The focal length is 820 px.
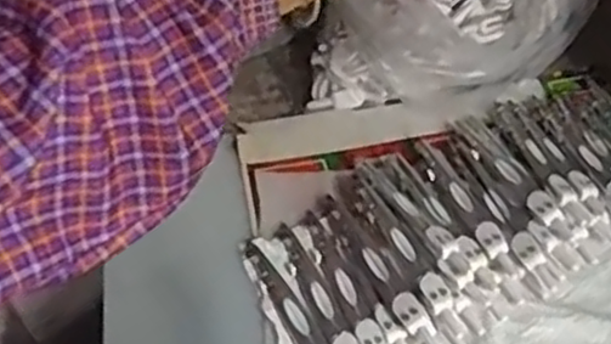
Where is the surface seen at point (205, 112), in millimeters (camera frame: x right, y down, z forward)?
(-48, -30, 414)

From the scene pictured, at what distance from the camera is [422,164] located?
0.556 m

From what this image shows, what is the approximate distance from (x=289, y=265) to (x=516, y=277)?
0.141 m

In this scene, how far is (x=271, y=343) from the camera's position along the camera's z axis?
48.7cm

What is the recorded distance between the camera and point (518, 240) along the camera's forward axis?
0.501 meters

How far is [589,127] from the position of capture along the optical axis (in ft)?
1.855

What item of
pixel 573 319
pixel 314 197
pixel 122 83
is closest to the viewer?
pixel 122 83

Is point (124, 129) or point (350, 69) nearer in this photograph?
point (124, 129)

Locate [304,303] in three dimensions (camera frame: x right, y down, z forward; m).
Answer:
(0.000, 0.078, 0.500)

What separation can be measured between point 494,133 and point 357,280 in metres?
0.151

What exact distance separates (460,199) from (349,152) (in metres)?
0.092

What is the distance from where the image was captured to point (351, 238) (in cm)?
52.4

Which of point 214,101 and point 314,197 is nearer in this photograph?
point 214,101

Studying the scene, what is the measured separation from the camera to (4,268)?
36.7 cm

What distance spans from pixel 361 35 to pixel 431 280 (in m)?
0.187

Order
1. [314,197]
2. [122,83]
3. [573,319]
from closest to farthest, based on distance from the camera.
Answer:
[122,83], [573,319], [314,197]

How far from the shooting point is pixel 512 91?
59.3 centimetres

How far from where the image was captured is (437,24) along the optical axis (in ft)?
1.787

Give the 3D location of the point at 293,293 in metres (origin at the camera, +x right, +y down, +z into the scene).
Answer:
(-0.006, 0.073, 0.506)

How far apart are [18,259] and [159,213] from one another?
0.074m

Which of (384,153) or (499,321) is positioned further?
(384,153)

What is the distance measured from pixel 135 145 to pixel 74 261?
0.198ft

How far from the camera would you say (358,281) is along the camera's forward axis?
0.507 metres
